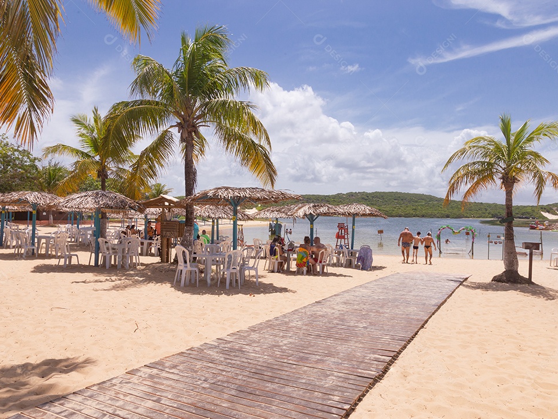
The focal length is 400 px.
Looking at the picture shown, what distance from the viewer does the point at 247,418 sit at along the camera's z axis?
2901mm

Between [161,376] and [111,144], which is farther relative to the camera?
[111,144]

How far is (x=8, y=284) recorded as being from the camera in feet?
26.7

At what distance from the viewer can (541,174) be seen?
10.1 metres

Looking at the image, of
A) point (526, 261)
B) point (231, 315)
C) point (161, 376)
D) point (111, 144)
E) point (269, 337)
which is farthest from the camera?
point (526, 261)

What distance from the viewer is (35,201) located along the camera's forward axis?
13.8m

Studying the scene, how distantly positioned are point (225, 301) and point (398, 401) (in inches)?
175

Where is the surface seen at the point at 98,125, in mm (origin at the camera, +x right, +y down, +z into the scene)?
(-7751, -3581, 16991)

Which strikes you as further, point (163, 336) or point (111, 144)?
point (111, 144)

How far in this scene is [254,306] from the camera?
6962 mm

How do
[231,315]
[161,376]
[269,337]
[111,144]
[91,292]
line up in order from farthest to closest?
[111,144] > [91,292] > [231,315] > [269,337] > [161,376]

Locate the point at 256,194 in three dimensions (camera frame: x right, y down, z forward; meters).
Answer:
(-0.55, -0.36, 9.52)

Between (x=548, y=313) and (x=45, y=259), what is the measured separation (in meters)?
13.4

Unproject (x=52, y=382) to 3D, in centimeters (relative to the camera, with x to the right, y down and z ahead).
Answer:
(-204, 155, 356)

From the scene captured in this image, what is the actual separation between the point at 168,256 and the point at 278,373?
377 inches

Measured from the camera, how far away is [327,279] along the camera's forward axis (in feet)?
34.9

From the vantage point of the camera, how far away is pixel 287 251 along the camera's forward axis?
12124 millimetres

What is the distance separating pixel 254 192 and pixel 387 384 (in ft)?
21.2

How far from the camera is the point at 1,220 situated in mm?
16941

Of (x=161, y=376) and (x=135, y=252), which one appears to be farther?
(x=135, y=252)

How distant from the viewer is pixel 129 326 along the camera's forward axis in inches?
215

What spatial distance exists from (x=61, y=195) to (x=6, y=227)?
8.19 feet

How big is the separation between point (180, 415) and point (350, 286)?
22.8 feet
